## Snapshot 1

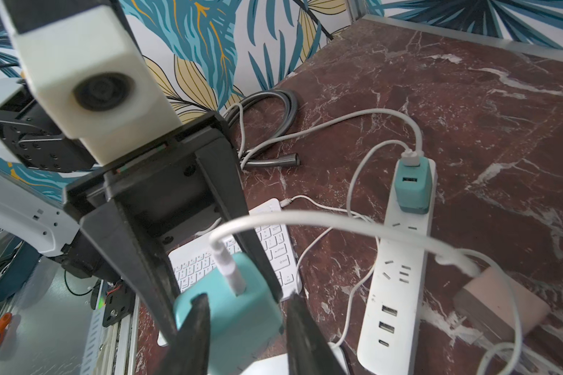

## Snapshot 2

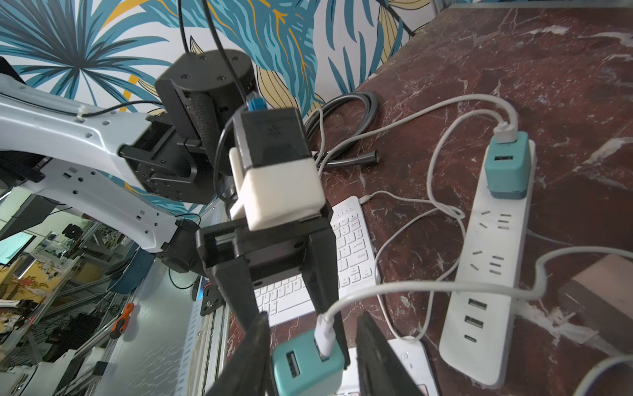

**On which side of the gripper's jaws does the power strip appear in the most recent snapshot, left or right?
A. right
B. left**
A. right

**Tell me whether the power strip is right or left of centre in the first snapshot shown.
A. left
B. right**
B. right

